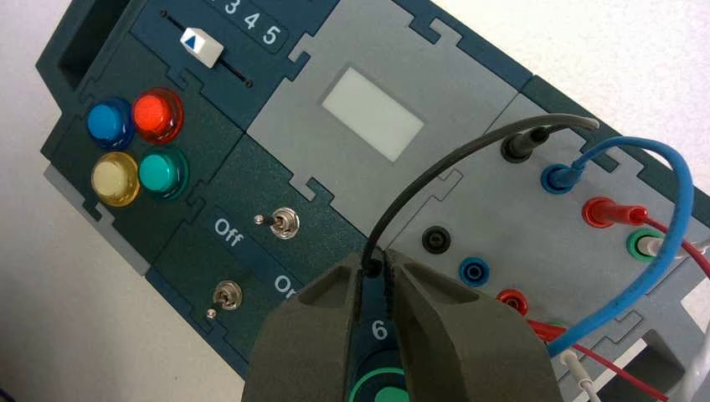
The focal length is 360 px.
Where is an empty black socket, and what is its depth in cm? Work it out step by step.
Pixel: (436, 239)
Opposite edges: (422, 240), (450, 240)
Size in pixels = 450 - 422 = 28 px
Actual size: about 1.3 cm
Distance from the camera = focal length * actual size / size in pixels = 360 * 1.3 / 28 = 16.7 cm
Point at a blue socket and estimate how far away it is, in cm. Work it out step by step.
Pixel: (474, 271)
Opposite edges: (458, 272), (489, 272)
Size in pixels = 489 - 458 = 31 px
Actual size: about 1.4 cm
Distance from the camera = focal length * actual size / size in pixels = 360 * 1.4 / 31 = 16.3 cm
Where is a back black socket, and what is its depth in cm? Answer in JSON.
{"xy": [520, 148], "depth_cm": 15.5}
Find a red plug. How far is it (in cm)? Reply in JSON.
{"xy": [612, 212], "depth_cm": 14.3}
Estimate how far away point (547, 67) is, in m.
0.17
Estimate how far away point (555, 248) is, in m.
0.16
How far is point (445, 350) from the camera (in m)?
0.08
